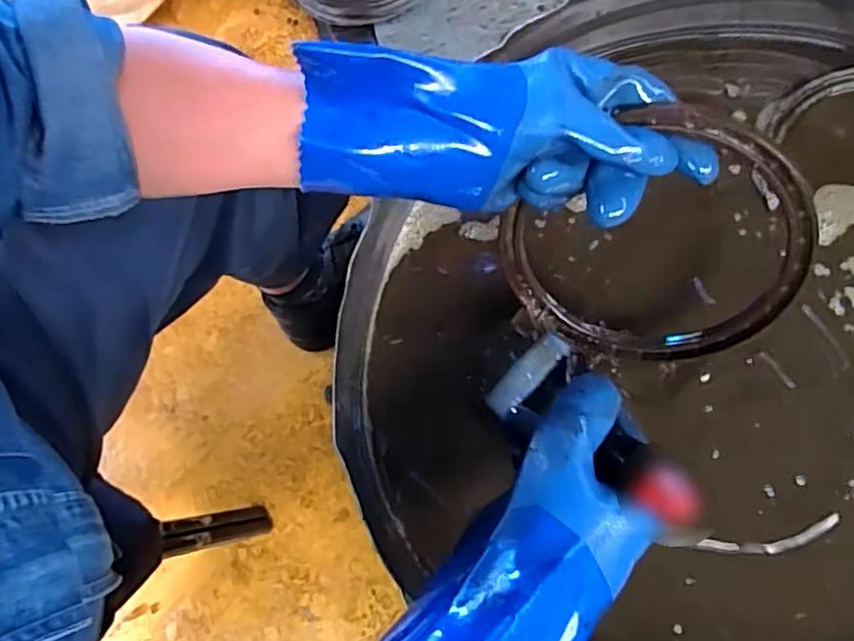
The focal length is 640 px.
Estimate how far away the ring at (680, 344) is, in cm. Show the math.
Edges: (498, 235), (818, 235)
Real size ≈ 19.9 cm
Size in pixels = 818 - 498 = 320 px
Distance from the camera = focal length · real size / size in pixels = 640 · 19.9 / 320 = 39.8 cm
